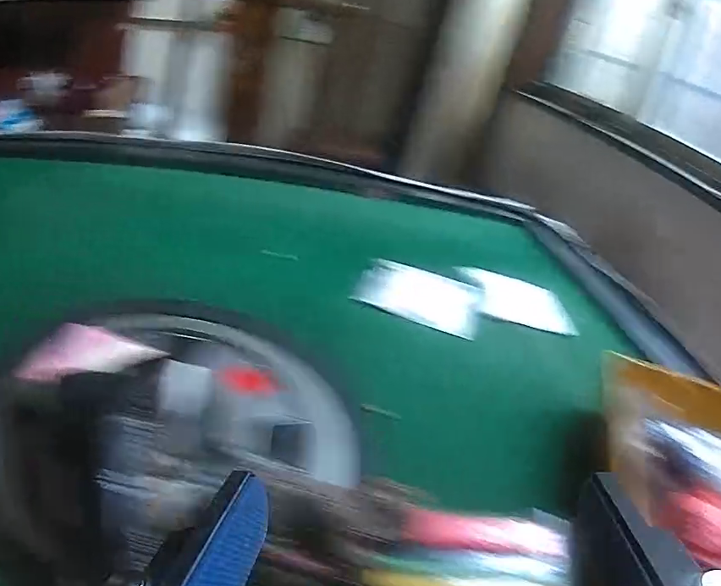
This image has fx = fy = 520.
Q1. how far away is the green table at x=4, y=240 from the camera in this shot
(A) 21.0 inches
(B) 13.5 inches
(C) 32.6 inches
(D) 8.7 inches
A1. (B) 13.5 inches

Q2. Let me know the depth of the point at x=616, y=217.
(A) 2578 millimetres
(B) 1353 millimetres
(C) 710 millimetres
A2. (B) 1353 millimetres

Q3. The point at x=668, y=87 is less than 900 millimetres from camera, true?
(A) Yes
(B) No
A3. (B) No

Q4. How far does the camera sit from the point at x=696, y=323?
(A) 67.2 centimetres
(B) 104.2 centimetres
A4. (B) 104.2 centimetres

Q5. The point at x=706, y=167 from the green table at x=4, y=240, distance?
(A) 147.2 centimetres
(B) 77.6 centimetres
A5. (A) 147.2 centimetres

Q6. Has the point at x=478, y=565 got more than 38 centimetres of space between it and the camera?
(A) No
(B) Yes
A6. (A) No

